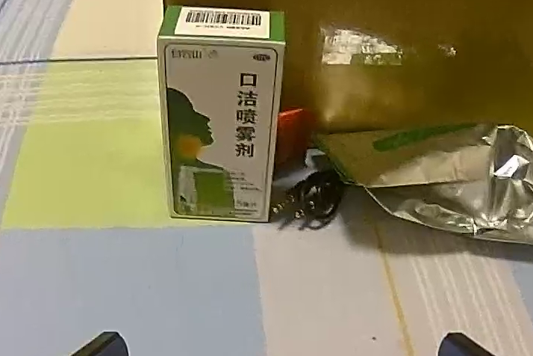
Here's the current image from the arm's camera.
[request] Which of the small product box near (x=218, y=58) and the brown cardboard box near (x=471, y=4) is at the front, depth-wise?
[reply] The small product box
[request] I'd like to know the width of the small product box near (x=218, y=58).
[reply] Approx. 5.4 centimetres
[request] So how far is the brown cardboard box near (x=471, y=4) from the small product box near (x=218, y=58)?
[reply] Approx. 14.6 centimetres
